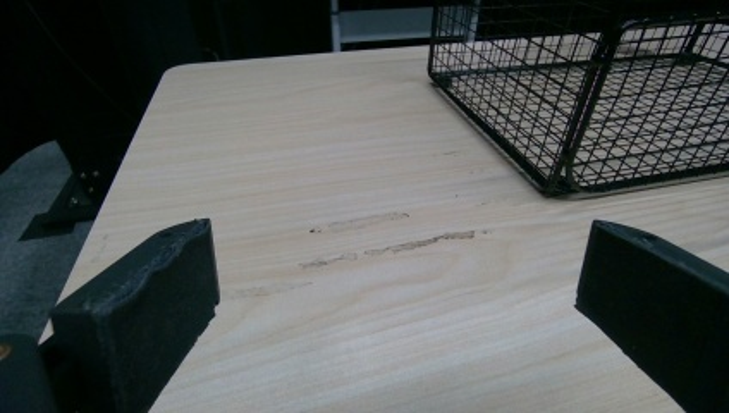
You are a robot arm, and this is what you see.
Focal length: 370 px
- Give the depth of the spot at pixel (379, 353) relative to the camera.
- The spot at pixel (379, 353) sits about 14.7 centimeters away.
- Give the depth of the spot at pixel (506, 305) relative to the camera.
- The spot at pixel (506, 305) sits about 16.4 centimeters away.
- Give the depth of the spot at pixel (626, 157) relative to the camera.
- The spot at pixel (626, 157) sits about 24.3 centimeters away.
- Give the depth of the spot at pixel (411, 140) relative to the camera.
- The spot at pixel (411, 140) sits about 28.4 centimeters away.
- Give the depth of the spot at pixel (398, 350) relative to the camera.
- The spot at pixel (398, 350) sits about 14.8 centimeters away.
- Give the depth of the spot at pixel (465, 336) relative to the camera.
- The spot at pixel (465, 336) sits about 15.2 centimeters away.
